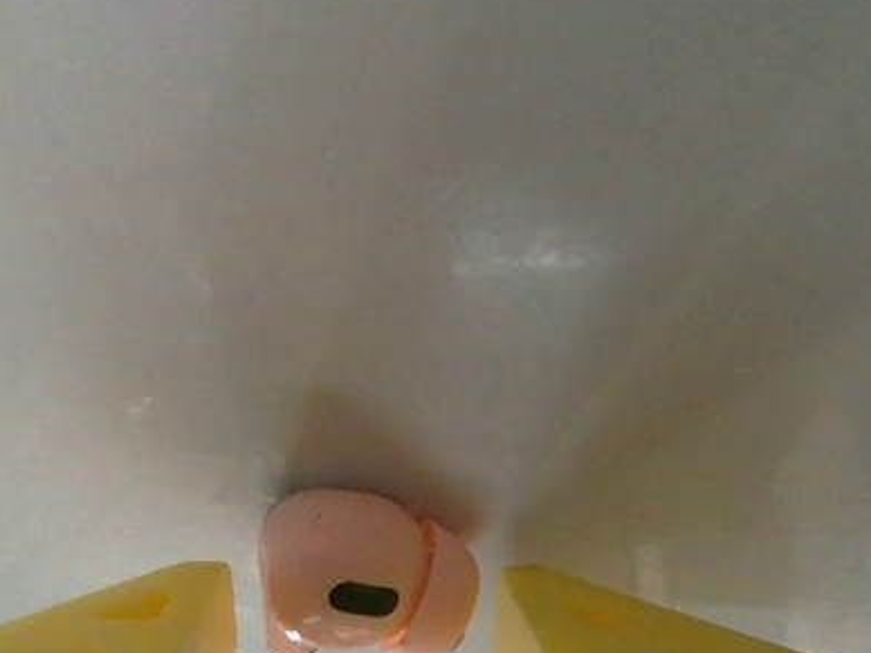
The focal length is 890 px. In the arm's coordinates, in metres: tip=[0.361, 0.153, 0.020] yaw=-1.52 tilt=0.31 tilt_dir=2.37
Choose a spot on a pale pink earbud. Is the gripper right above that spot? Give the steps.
Pale pink earbud: at (358, 568)
Where the gripper would land: (365, 604)
Gap right in the image ≈ 0.000 m
Gap up in the image ≈ 0.013 m
Image right, in the arm's axes = (cos(yaw), sin(yaw)) = (cos(-1.52), sin(-1.52)) = (0.051, -0.999)
Image up, in the arm's axes = (-sin(yaw), cos(yaw)) = (0.999, 0.051)
Move = gap right × image right + gap up × image up = 0.000 × (0.051, -0.999) + 0.013 × (0.999, 0.051) = (0.013, 0.001) m
Goal = tip + move = (0.361, 0.153) + (0.013, 0.001) = (0.374, 0.154) m
Distance to move = √(0.013² + 0.001²) = 0.013 m
Lined up (within 0.02 m)? 0.013 < 0.02, so yes
